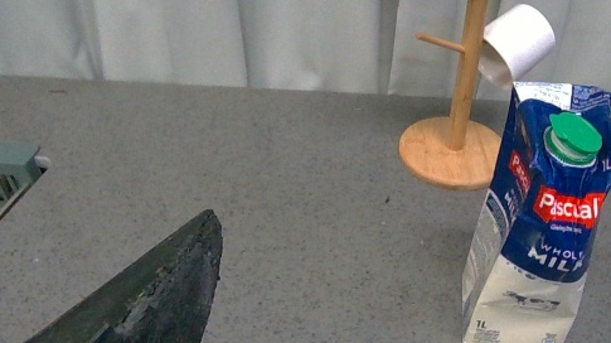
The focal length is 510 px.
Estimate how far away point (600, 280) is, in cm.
45.1
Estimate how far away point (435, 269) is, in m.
0.450
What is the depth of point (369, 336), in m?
0.391
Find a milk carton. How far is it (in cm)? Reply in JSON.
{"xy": [554, 175], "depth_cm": 28.6}
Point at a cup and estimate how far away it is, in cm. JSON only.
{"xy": [519, 37], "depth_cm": 51.0}
